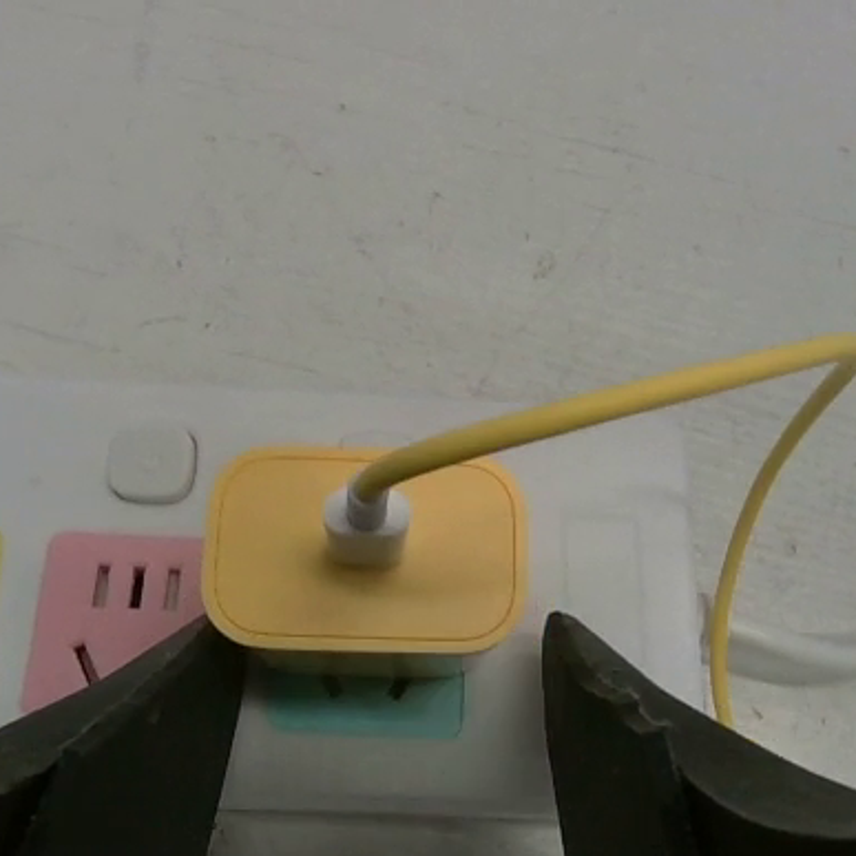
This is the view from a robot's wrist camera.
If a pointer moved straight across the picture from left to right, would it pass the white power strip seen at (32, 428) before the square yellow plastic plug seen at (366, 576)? Yes
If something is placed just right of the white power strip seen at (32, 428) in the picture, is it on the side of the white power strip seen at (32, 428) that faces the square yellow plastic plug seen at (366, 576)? Yes
